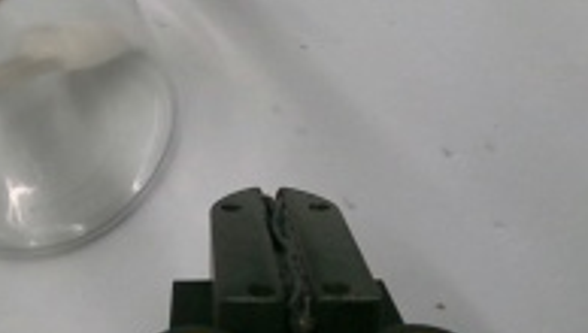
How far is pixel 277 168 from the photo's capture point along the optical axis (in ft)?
0.594

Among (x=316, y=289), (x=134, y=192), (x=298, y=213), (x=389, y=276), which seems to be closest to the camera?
(x=316, y=289)

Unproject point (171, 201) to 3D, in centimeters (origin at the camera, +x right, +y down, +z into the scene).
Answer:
(-3.4, 1.0, 18.0)

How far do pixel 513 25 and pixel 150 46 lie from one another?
10.5 cm

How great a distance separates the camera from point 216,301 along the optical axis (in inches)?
3.05

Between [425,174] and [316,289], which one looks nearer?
[316,289]

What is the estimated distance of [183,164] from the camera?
0.186 metres

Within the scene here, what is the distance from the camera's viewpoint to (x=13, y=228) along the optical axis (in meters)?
0.175

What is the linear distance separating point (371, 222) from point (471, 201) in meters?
0.025

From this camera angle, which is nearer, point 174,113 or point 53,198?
point 53,198

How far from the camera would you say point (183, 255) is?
0.562ft

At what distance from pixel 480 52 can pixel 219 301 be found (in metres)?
0.137

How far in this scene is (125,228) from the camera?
177 millimetres

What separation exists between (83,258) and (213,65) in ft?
0.233

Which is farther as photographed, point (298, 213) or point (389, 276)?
point (389, 276)

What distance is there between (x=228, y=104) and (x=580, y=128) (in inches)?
3.66

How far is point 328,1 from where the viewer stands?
0.209m

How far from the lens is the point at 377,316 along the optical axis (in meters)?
0.078

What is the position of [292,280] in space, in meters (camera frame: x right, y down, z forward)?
(0.000, 0.015, 0.086)

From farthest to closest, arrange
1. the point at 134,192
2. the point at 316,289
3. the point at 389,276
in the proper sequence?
the point at 134,192 > the point at 389,276 > the point at 316,289

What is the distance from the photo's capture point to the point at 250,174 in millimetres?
181

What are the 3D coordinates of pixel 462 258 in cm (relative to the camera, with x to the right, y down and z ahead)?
(3.9, 2.2, 16.2)

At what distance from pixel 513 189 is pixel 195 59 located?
0.100 metres
